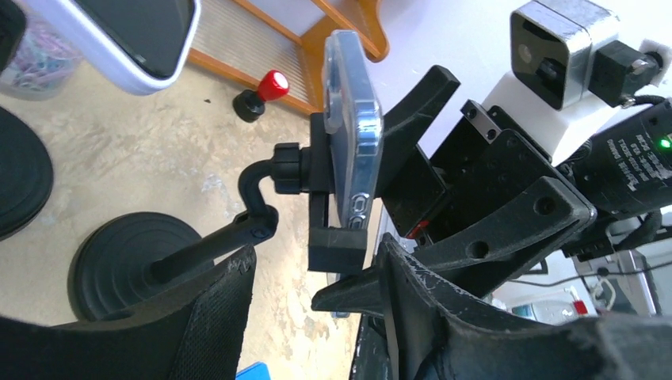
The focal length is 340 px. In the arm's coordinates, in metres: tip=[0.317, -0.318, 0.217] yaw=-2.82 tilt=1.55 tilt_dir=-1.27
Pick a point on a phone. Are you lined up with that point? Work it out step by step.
Phone: at (353, 114)
Going straight down, the gripper lands at: (323, 250)
Offset right in the image ≈ -0.038 m, after correcting for the viewing angle (in raw pixels, the point is right of the landing spot)
Offset up in the image ≈ 0.017 m
Image right, in the arm's axes = (cos(yaw), sin(yaw)) = (cos(-2.82), sin(-2.82)) = (-0.949, -0.316)
Image up, in the arm's axes = (-sin(yaw), cos(yaw)) = (0.316, -0.949)
Move = offset right * image right + offset up * image up = -0.038 * (-0.949, -0.316) + 0.017 * (0.316, -0.949) = (0.041, -0.004) m
Target = tip + move = (0.317, -0.318) + (0.041, -0.004) = (0.358, -0.322) m
Distance to move = sqrt(0.041^2 + (-0.004)^2) = 0.041 m
Lined up (within 0.02 m)? 0.041 >= 0.02, so no
